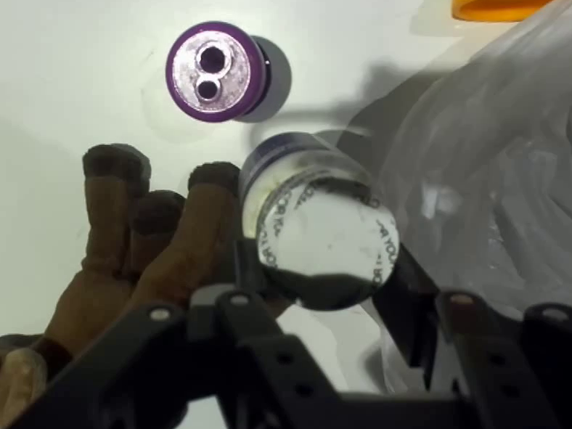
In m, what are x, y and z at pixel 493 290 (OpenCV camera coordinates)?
(0.111, 0.041, 0.305)

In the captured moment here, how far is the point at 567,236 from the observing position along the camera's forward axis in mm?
299

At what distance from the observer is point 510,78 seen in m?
0.234

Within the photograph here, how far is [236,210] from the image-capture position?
28.3cm

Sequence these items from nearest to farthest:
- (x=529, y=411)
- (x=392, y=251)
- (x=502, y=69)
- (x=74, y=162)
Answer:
1. (x=529, y=411)
2. (x=392, y=251)
3. (x=502, y=69)
4. (x=74, y=162)

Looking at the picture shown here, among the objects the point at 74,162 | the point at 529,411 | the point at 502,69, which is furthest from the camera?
the point at 74,162

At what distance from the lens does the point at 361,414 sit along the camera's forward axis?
9.2 cm

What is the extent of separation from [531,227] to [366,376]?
12.7 centimetres

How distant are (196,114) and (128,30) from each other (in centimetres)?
8.9

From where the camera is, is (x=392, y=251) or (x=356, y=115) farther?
(x=356, y=115)

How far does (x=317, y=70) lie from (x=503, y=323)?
0.192 m

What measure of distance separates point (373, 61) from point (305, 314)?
150 millimetres

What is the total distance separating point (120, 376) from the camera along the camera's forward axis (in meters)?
0.096

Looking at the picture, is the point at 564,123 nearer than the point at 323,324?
Yes

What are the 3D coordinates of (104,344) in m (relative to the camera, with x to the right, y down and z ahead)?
(-0.037, 0.026, 0.105)

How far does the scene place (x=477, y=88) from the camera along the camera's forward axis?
23.2 cm

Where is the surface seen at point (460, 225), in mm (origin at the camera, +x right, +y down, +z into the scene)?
(88, 5, 286)

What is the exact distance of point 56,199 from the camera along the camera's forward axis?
0.320 meters

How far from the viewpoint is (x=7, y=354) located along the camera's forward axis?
27.2 cm

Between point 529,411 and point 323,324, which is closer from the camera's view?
point 529,411

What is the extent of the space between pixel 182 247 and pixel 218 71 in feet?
0.279

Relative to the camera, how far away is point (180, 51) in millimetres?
236
